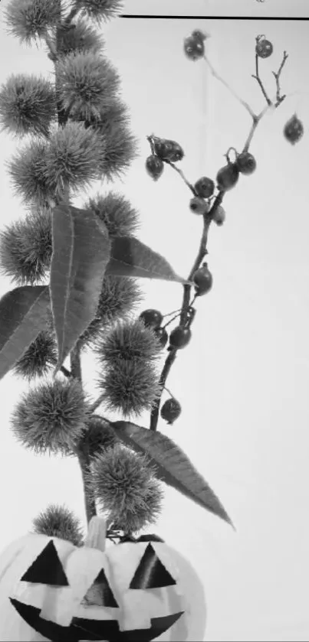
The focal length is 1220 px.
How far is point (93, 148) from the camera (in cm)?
87.6
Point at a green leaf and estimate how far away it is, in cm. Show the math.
Location: (76, 273)
Endpoints: (54, 374), (80, 210)
Apparent size = sqrt((80 - 54)^2 + (374 - 210)^2) = 166 px
Physical size ≈ 10.8 cm
Distance from the camera = focal length * physical size / apparent size = 1220 * 10.8 / 166 = 79.4 cm
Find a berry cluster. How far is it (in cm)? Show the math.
Location: (162, 155)
Endpoints: (149, 174), (172, 141)
Apparent size = sqrt((172 - 149)^2 + (174 - 141)^2) = 40 px
Physical size ≈ 3.2 cm
Distance from the camera = focal length * physical size / apparent size = 1220 * 3.2 / 40 = 97.6 cm
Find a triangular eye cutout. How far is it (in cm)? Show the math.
Location: (47, 568)
Endpoints: (42, 583), (52, 540)
Apparent size = sqrt((52 - 42)^2 + (583 - 540)^2) = 44 px
Physical size ≈ 2.9 cm
Distance from the camera = focal length * physical size / apparent size = 1220 * 2.9 / 44 = 80.4 cm
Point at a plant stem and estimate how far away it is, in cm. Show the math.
Location: (209, 216)
Endpoints: (151, 428), (255, 57)
Apparent size = sqrt((255 - 151)^2 + (428 - 57)^2) = 385 px
Physical size ≈ 29.8 cm
Distance from the camera = focal length * physical size / apparent size = 1220 * 29.8 / 385 = 94.4 cm
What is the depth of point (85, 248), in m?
0.809
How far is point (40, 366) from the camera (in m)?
0.891
